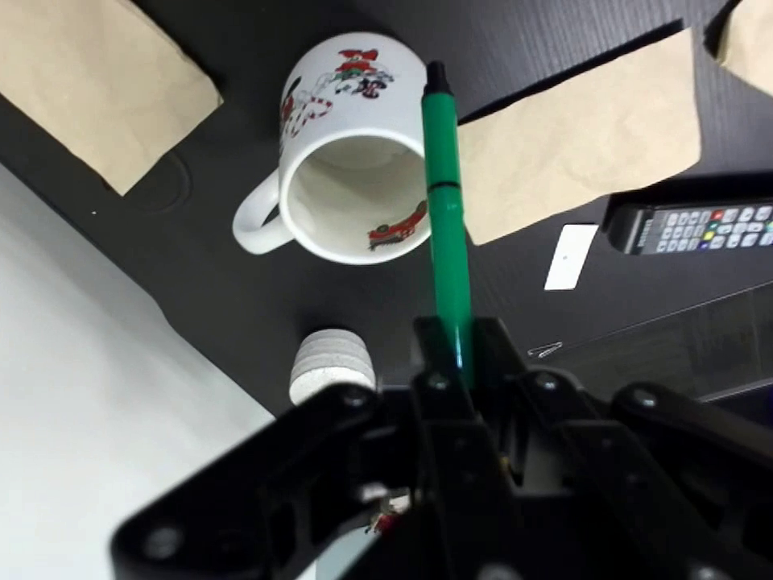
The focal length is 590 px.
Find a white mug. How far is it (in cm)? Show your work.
Pixel: (345, 188)
Edge pixels: (331, 39), (331, 259)
Size in the image = 259 - 39 = 220 px
Physical size ≈ 13.1 cm
Depth = focal length * physical size / size in the image = 590 * 13.1 / 220 = 35.1 cm
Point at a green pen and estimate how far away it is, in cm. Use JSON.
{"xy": [438, 99], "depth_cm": 18.7}
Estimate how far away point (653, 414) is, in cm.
11.4
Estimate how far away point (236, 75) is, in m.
0.373
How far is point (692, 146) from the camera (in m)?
0.419
